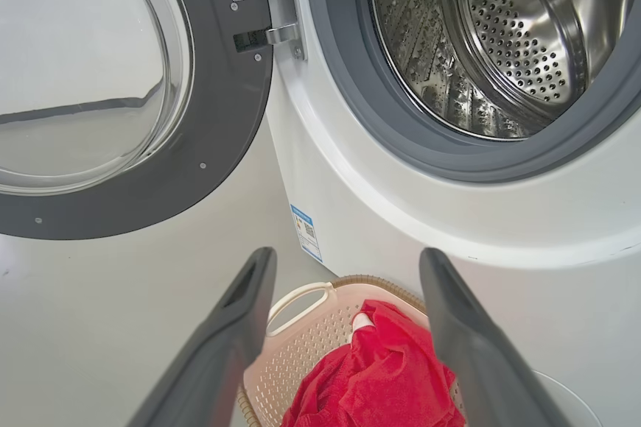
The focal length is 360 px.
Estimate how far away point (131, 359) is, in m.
0.630
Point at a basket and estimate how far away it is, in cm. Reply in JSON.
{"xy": [315, 331], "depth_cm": 51.7}
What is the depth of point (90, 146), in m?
0.420
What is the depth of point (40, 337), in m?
0.700
